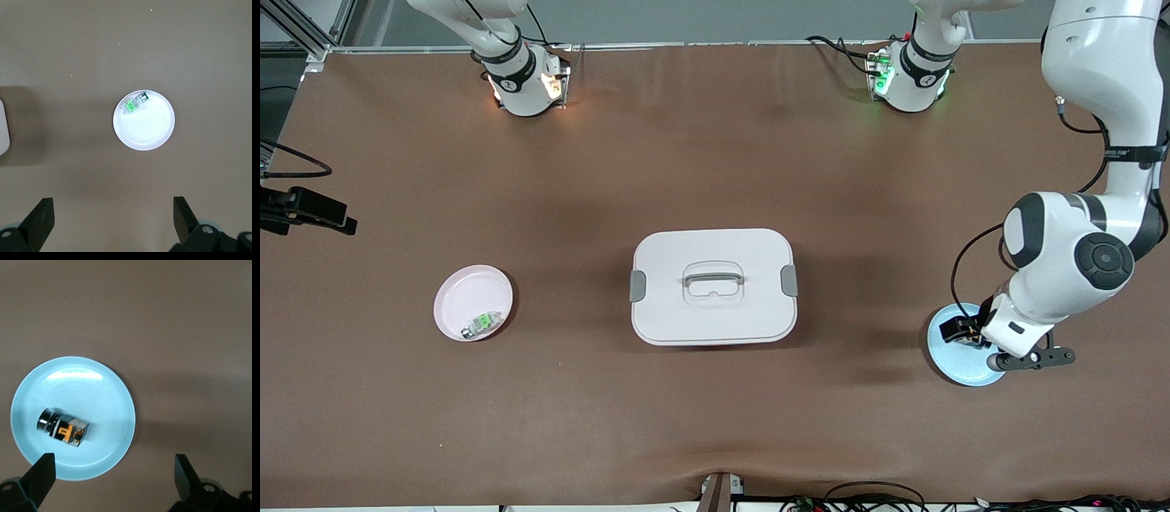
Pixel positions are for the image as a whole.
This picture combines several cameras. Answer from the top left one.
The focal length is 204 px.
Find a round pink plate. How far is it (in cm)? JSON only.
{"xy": [160, 129], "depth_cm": 63.2}
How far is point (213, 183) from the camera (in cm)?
66.5
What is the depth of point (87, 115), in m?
0.63
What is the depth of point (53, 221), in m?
0.15
